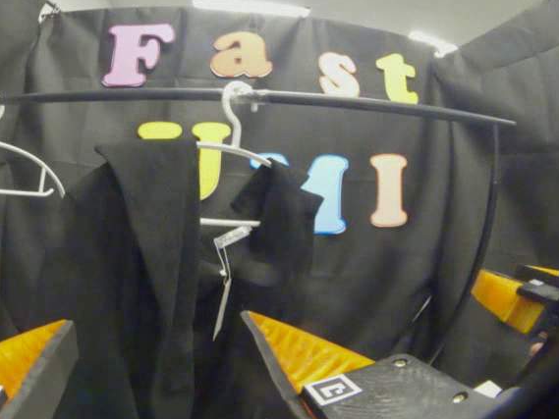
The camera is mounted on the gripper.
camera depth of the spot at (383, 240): 101.8 cm
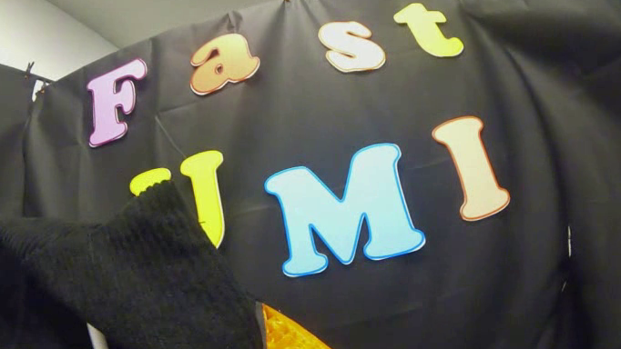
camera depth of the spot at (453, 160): 67.7 cm
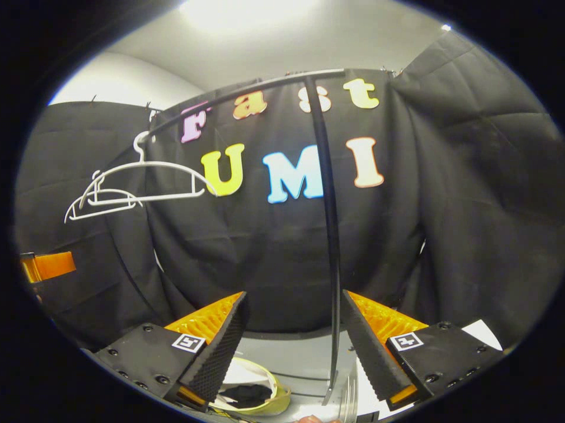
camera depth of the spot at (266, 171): 96.8 cm
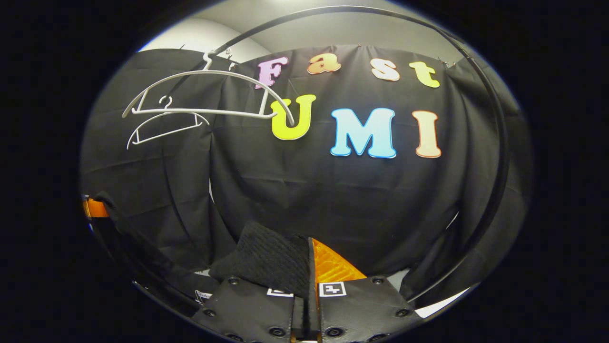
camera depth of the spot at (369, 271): 80.1 cm
